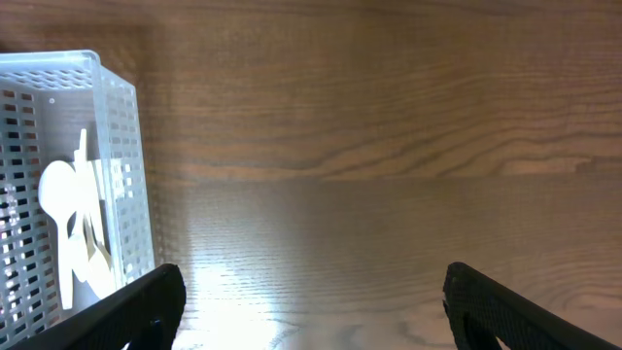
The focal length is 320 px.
Along the approach direction, how far must the gripper still advance to reach the spoon at 56,184? Answer in cm. A rough figure will do. Spell it out.
Answer:
twenty-three centimetres
what sideways move puts the gripper in line with the spoon at 56,184? Answer in cm. A rough figure will do. Spell it out.
Answer:
left twenty-eight centimetres
How far does the TCP still need to travel forward to reach the level of the container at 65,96? Answer in cm. A rough figure will do. Spell it out.
Answer:
twenty-seven centimetres
